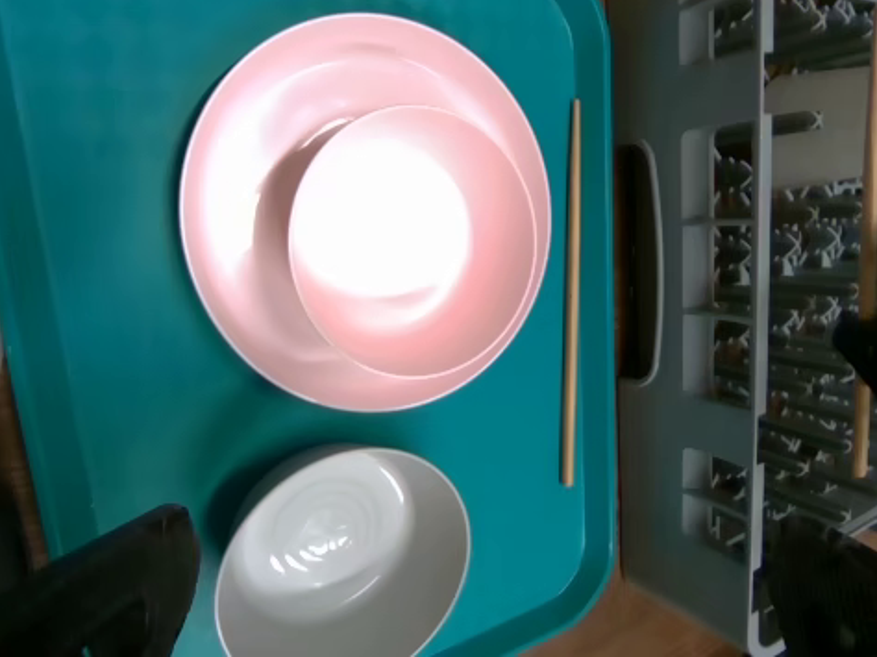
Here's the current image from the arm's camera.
[request] width check, the pink bowl at (413, 250) vs 6 centimeters: is it wider
[reply] Yes.
[request] Which of these two is further from the camera: the teal tray at (158, 424), the pink bowl at (413, 250)?
[reply] The pink bowl.
